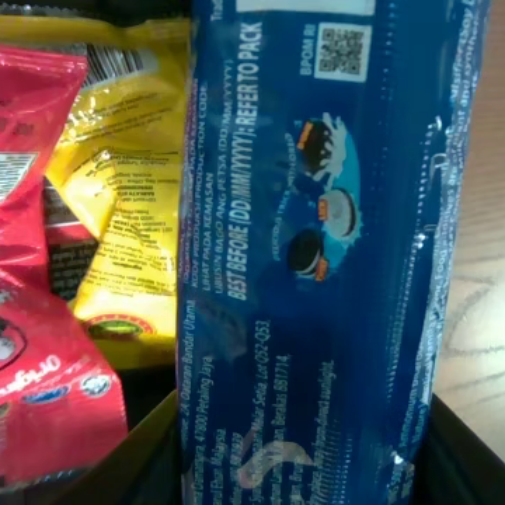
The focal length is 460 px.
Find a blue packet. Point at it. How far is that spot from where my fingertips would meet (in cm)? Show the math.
Where the fingertips would meet: at (294, 415), depth ≈ 9.5 cm
Blue packet: at (334, 83), depth ≈ 5.3 cm
Forward = object depth - fingertip depth = 5.3 - 9.5 = -4.2 cm
Right of the fingertips ≈ 0.5 cm
Down from the fingertips ≈ -5.4 cm
Straight-line distance = √(forward² + right² + down²) = √((-4.2)² + 0.5² + (-5.4)²) = 6.9 cm
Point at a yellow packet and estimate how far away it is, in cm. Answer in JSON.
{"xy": [114, 170], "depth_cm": 15.4}
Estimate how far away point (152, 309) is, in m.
0.167
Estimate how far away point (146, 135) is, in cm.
15.8
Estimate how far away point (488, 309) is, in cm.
31.1
